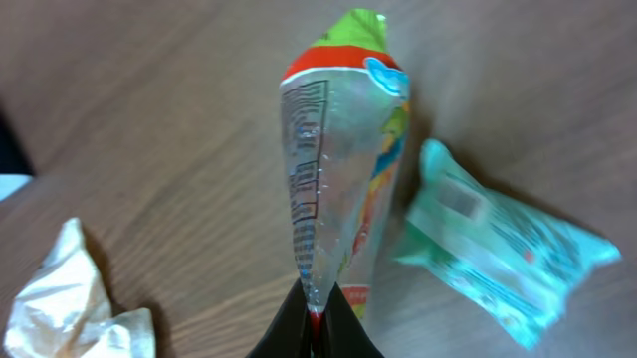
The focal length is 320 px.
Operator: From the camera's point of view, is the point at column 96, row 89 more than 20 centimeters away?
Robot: yes
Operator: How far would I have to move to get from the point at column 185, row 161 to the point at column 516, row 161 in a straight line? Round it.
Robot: 25 centimeters
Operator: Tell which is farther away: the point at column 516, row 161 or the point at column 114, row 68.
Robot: the point at column 114, row 68
